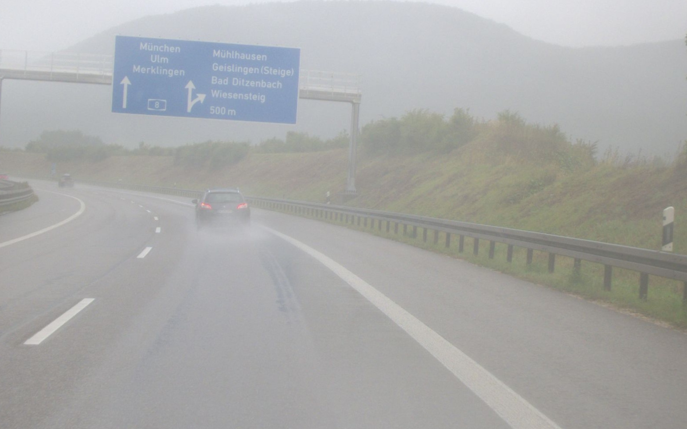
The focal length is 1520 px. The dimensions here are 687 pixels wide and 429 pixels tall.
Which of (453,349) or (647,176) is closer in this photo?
(453,349)

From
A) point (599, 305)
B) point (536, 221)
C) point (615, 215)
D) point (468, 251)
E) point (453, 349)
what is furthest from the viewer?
point (536, 221)

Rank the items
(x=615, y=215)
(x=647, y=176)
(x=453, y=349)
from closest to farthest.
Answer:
(x=453, y=349) → (x=615, y=215) → (x=647, y=176)

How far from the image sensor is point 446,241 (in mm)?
38732

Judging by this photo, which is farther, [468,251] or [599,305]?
[468,251]

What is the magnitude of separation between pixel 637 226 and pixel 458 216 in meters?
24.1

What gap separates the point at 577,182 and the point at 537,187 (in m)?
4.84

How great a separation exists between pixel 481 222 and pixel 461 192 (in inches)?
467

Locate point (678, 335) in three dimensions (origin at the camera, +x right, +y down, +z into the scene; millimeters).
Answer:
(3422, 1226, 15590)

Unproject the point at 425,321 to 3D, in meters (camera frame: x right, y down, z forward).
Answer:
(0.92, 1.19, 17.06)

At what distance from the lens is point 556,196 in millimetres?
49278

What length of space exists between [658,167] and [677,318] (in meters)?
26.6

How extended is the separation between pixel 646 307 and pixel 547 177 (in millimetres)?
35803

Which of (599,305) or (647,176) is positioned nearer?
(599,305)

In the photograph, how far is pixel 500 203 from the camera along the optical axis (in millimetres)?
55289

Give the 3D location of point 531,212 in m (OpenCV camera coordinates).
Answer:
(6.06, -0.06, 49.12)

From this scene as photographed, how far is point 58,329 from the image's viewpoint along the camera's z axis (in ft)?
51.8

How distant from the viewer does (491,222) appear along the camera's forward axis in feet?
171

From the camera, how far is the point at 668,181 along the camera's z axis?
1576 inches

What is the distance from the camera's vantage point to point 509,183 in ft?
196

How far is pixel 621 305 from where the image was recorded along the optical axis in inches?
766

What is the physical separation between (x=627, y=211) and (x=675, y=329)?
2257 cm

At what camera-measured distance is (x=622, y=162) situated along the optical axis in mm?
48334
